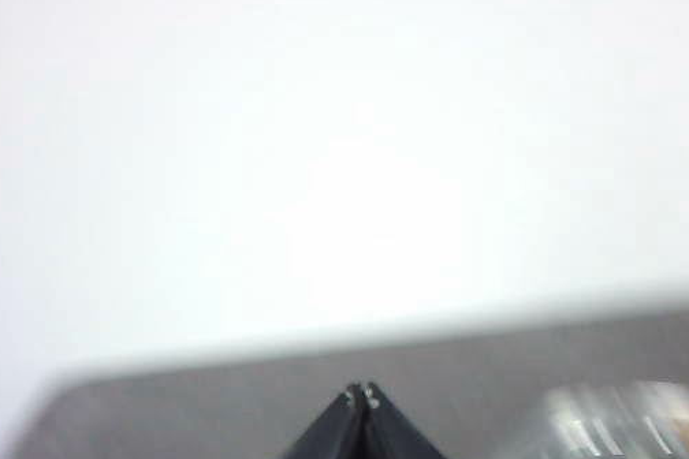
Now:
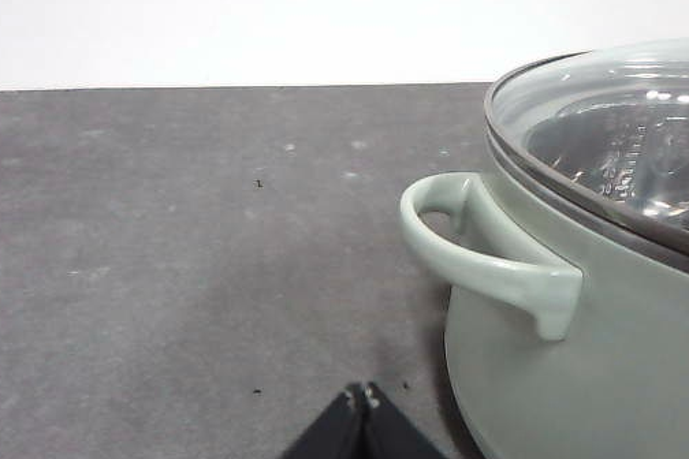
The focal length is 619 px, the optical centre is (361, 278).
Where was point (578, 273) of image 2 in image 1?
out of view
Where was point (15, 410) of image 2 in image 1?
out of view
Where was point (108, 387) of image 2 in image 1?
out of view
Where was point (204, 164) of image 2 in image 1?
[261, 441]
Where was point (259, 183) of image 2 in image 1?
hidden
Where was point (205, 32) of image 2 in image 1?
[255, 308]
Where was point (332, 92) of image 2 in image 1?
[359, 344]
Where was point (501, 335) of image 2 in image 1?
out of view
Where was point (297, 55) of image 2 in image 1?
[329, 317]
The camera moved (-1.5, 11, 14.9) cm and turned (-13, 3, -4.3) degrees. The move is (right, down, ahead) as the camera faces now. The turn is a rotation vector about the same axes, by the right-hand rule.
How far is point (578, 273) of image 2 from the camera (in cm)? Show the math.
Match in image 1: out of view, so can't triangulate
Depth ≈ 17.9 cm
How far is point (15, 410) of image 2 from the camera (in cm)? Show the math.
Match in image 1: out of view, so can't triangulate
Depth ≈ 29.0 cm
